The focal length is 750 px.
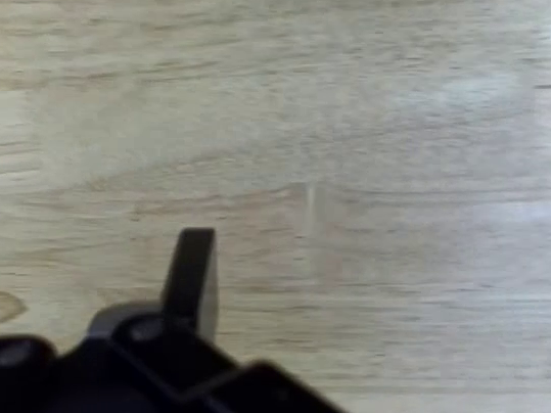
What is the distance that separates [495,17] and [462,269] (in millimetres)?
115

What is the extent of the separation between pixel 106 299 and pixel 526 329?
0.666 feet

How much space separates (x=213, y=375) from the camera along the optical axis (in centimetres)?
10.2

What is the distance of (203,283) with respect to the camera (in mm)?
134

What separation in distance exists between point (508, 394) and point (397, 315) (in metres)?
0.07

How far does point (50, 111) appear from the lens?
34.7 centimetres

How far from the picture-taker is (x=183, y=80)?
0.33 meters

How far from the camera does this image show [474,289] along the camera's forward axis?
350 mm

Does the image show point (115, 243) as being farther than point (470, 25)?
Yes

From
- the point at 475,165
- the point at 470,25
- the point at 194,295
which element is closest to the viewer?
the point at 194,295

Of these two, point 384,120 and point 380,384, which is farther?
point 380,384

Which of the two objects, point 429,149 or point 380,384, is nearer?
point 429,149

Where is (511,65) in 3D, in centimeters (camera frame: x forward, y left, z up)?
(31.3, -10.0, 5.9)

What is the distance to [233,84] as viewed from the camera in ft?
1.09

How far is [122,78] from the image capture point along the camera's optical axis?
1.106 ft

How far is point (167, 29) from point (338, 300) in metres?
0.15

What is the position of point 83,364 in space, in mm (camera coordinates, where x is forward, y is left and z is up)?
(116, 29, -24)

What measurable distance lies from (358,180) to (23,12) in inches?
6.63

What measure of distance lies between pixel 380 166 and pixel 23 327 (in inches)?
7.91

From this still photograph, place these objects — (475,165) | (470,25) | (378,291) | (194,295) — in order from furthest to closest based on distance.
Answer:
(378,291), (475,165), (470,25), (194,295)

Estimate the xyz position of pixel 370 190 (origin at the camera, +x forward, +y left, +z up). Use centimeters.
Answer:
(34.0, -4.3, 0.7)

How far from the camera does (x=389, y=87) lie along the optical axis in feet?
1.06

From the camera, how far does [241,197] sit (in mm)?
349
